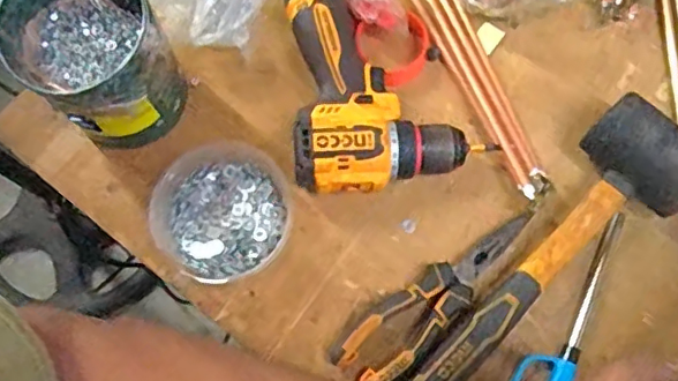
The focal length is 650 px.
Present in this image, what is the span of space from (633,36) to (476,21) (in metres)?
0.143

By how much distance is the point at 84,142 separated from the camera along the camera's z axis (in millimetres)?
575

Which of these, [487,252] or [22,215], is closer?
[487,252]

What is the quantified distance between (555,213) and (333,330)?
8.56 inches

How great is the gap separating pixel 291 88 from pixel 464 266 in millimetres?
217

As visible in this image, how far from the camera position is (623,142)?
51.4 centimetres

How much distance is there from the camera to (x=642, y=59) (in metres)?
0.588

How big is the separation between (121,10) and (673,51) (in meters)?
0.480

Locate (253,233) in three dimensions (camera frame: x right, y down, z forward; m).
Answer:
(-0.072, 0.038, 0.546)

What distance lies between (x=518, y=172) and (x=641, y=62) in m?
0.162

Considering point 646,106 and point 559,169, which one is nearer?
point 646,106

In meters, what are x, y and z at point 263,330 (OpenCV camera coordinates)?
(-0.063, 0.118, 0.539)

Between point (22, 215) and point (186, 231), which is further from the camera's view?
point (22, 215)

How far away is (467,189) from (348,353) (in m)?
0.175

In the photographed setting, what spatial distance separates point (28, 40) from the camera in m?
0.504

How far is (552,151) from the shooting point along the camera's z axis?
57.5cm

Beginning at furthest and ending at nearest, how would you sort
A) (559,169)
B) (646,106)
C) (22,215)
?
(22,215)
(559,169)
(646,106)

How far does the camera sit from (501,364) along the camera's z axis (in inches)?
20.69

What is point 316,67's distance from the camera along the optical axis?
55.9cm

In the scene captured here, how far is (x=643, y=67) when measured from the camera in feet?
1.926

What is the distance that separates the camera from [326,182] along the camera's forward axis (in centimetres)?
52.6

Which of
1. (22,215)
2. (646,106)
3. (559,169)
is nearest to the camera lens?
(646,106)

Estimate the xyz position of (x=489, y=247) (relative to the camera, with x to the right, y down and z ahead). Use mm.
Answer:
(126, 49, 541)
